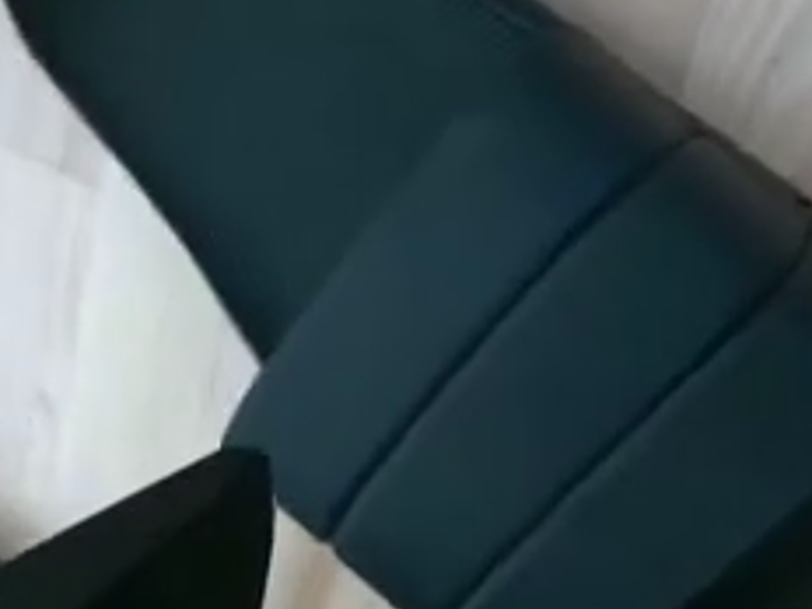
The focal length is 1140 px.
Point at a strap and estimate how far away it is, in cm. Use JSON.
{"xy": [754, 435], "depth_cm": 17.2}
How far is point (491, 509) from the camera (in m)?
0.186
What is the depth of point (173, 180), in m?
0.242
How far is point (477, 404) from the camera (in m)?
0.183
